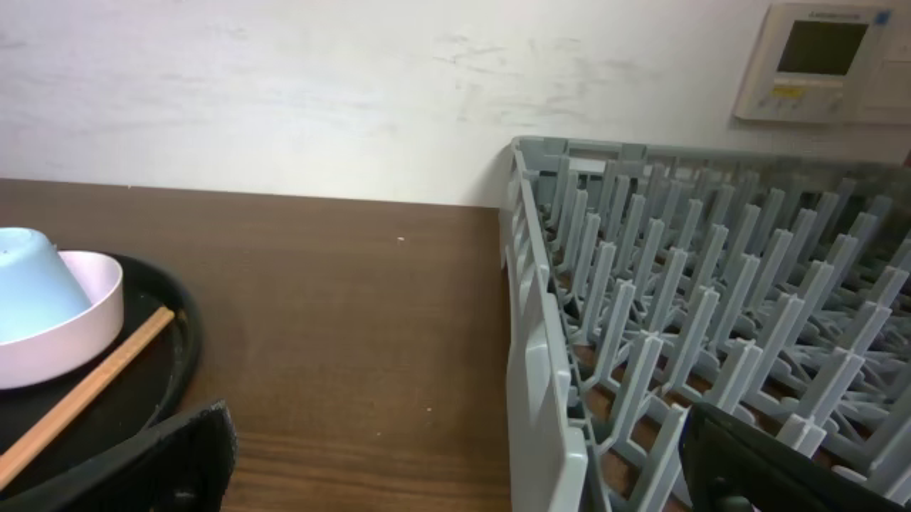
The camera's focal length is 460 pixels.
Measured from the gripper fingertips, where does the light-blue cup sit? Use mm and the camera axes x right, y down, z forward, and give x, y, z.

(-267, -7, 205)

